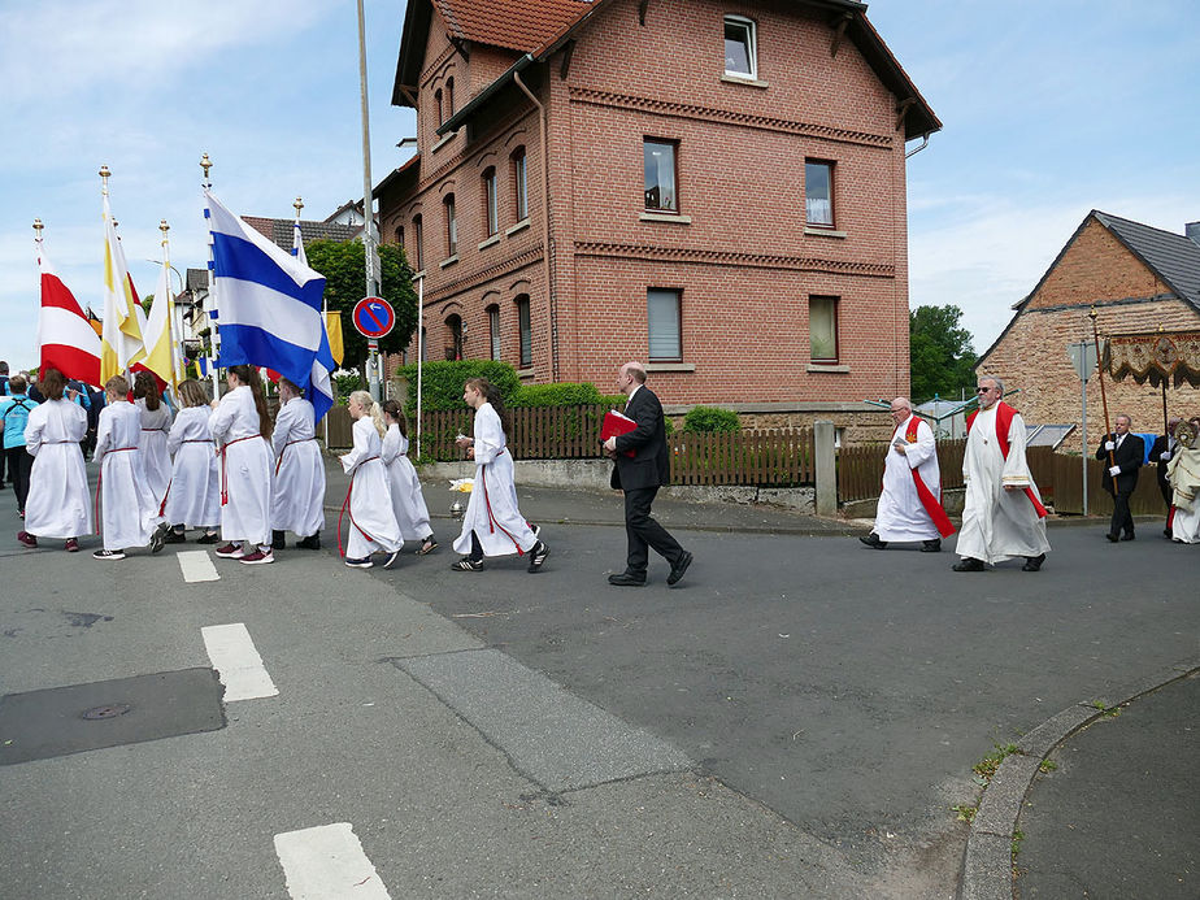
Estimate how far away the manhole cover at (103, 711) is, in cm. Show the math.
Edges: (82, 716), (131, 708)
Physical span ≈ 25.2 cm
Span in pixels = √((131 − 82)² + (716 − 708)²) = 50 px
Focal length ≈ 990 px
Distance = focal length × physical span / span in pixels = 990 × 25.2 / 50 = 499.0 cm
